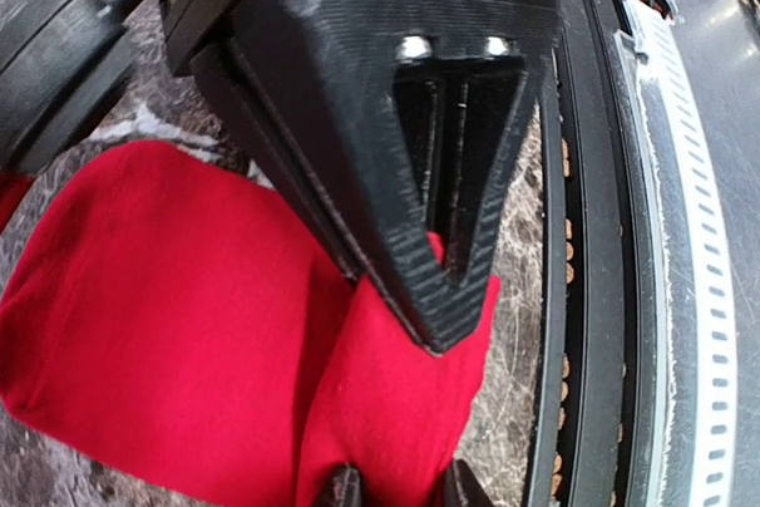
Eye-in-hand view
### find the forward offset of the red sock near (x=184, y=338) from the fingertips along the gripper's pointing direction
0.016 metres

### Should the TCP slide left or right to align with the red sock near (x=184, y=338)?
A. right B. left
B

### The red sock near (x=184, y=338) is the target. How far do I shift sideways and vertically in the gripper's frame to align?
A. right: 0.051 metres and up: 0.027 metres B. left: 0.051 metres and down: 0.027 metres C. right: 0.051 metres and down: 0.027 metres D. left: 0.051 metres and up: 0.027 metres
D

